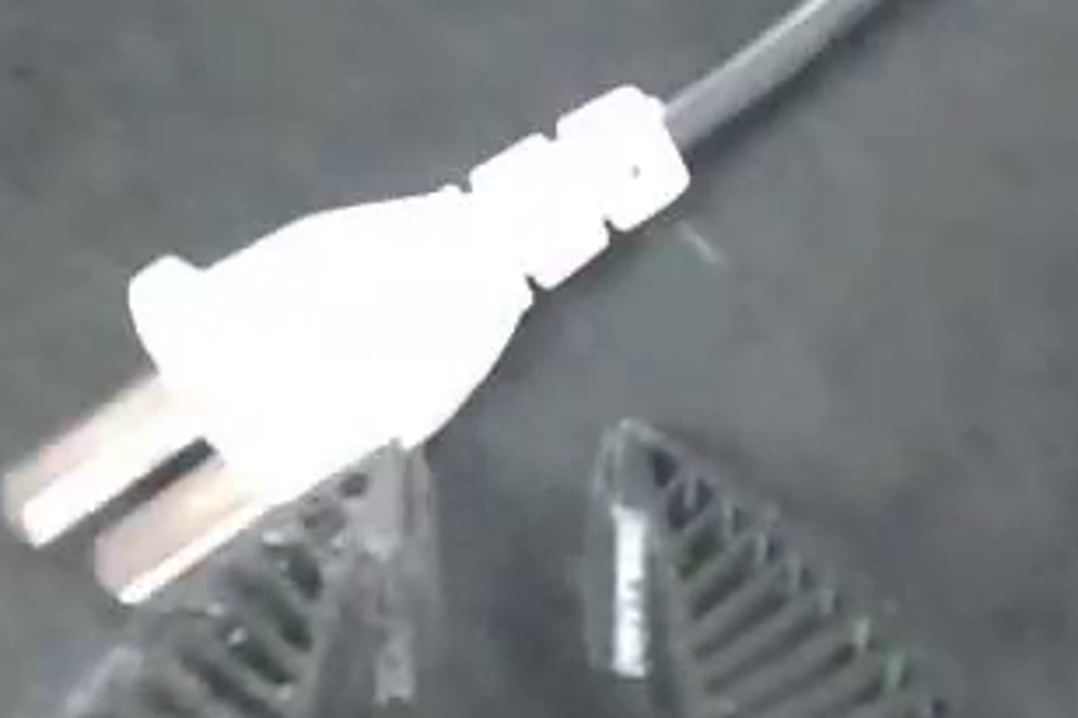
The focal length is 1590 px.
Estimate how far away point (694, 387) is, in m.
0.13
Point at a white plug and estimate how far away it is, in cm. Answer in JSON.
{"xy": [330, 341], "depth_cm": 11.9}
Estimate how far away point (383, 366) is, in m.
0.12
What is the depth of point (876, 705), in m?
0.10
